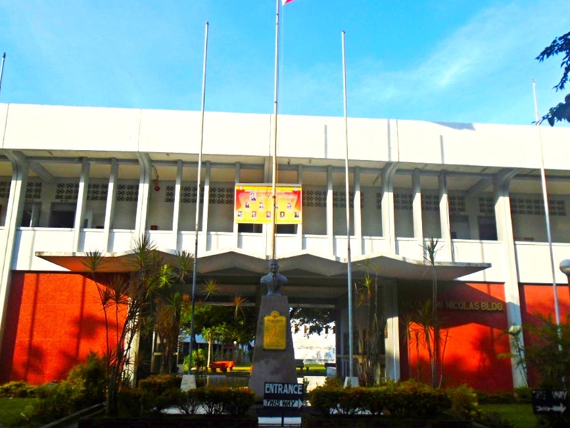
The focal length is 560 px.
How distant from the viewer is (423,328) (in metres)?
16.8

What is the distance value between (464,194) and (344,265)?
7.08 metres

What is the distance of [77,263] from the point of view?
15568mm

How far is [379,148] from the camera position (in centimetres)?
1762

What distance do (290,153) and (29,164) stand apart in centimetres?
826

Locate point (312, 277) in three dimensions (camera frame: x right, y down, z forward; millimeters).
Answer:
(828, 1900, 16907)

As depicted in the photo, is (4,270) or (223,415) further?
(4,270)

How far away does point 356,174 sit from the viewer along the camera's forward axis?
715 inches

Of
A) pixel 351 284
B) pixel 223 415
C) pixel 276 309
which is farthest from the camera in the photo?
pixel 351 284

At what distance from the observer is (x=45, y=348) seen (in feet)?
54.3

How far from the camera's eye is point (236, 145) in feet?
57.3

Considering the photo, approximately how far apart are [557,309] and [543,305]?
1149mm

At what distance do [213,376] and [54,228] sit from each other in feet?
21.7

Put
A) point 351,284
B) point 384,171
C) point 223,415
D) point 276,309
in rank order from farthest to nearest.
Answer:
1. point 384,171
2. point 351,284
3. point 276,309
4. point 223,415

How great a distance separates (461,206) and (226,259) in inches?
367

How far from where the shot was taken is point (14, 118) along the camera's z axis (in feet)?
56.4

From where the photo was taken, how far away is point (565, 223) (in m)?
20.1

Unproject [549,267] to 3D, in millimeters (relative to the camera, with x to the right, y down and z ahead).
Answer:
(8479, 1693, 18085)

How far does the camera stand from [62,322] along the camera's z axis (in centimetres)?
1676

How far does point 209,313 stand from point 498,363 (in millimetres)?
15860

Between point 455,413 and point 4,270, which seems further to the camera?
point 4,270

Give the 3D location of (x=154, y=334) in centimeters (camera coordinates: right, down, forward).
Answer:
(-388, 358, 1672)

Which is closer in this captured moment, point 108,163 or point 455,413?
point 455,413
